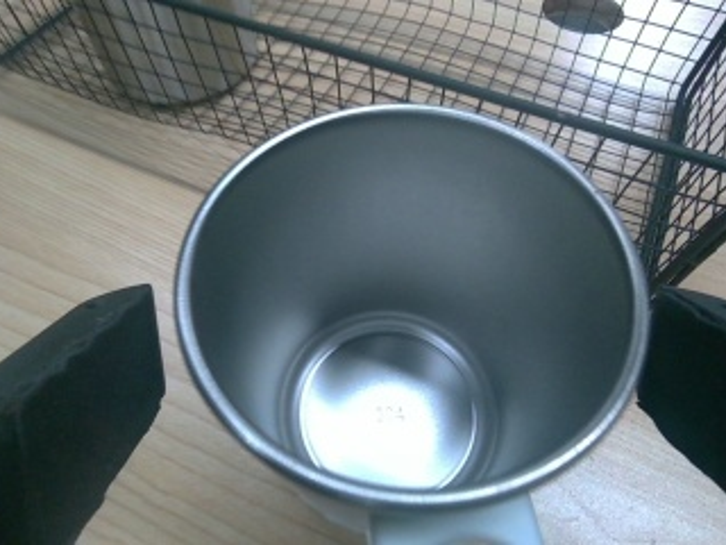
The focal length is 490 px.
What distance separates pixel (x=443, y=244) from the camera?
Looks like 11.5 cm.
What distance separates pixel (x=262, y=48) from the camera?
Looks like 29.5 cm.
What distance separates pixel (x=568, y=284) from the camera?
Looks like 9.4 cm.
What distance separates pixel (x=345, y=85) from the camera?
Looks like 27.2 cm.
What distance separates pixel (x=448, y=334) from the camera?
Looks like 13.4 cm.
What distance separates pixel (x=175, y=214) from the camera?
Looks like 22.9 cm.
